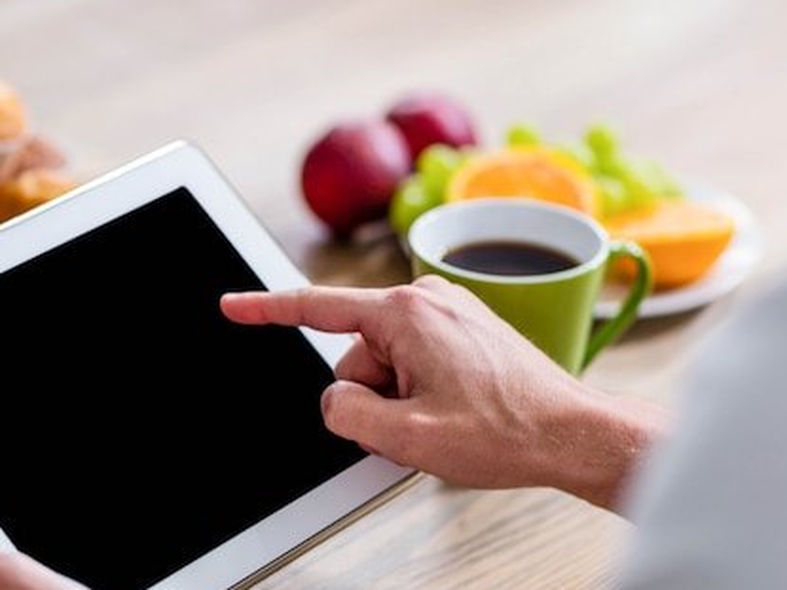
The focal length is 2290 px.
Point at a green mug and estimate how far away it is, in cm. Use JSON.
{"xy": [531, 270], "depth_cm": 103.6}
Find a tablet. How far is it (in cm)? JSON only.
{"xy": [110, 391], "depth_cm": 93.1}
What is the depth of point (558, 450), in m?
0.94
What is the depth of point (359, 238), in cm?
121.5
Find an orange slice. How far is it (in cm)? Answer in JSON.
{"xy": [526, 179], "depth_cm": 115.2}
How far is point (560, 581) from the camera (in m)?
0.97
